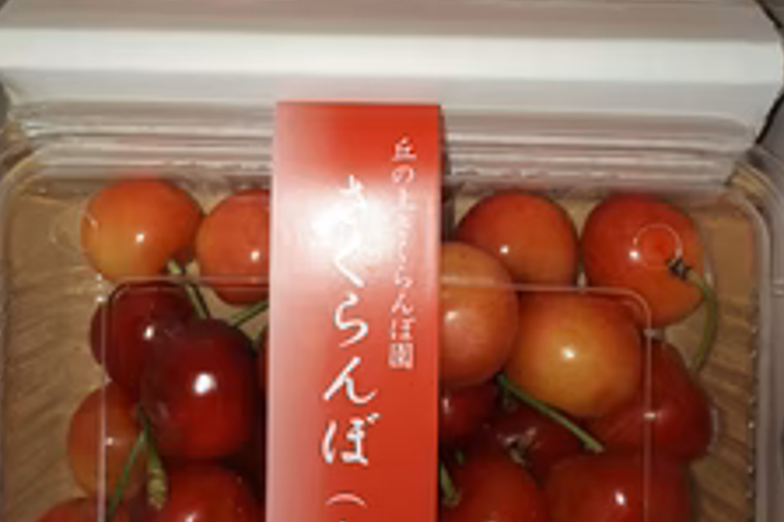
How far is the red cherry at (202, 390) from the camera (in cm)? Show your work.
Opposite edges: (201, 320), (201, 462)
Actual size: about 2.7 cm
Size in pixels = 462 - 320 = 142 px
Focal length: about 1090 px
Distance from the camera = focal length * actual size / size in pixels = 1090 * 2.7 / 142 = 20.7 cm
